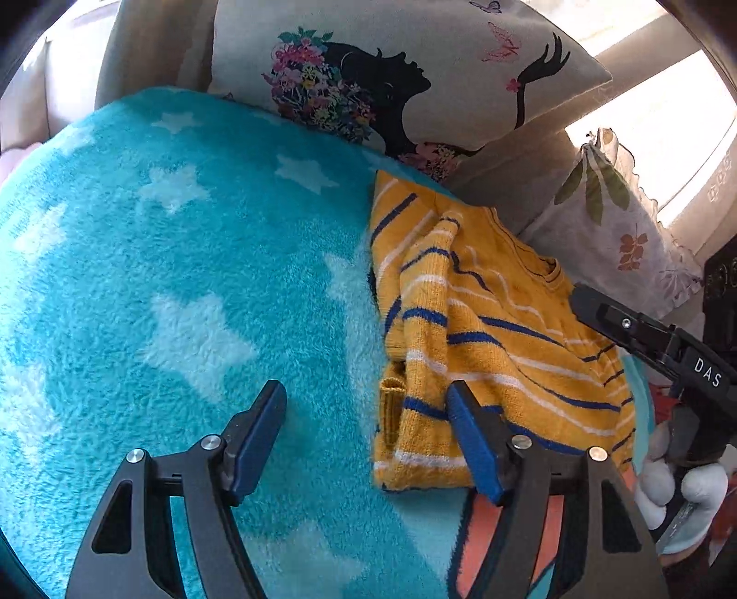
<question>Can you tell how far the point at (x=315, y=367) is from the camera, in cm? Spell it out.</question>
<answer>Thirteen centimetres</answer>
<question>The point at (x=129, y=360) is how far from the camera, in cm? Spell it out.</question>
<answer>Nine centimetres</answer>
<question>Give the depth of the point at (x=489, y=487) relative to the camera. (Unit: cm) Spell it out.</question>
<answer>Six centimetres</answer>
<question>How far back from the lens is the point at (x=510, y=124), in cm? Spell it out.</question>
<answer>Twenty-one centimetres</answer>
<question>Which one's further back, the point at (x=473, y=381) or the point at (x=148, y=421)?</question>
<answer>The point at (x=473, y=381)</answer>
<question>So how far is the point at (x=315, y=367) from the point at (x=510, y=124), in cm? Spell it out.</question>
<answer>Twenty-eight centimetres</answer>
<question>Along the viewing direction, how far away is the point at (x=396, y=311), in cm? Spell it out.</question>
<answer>Fifteen centimetres</answer>
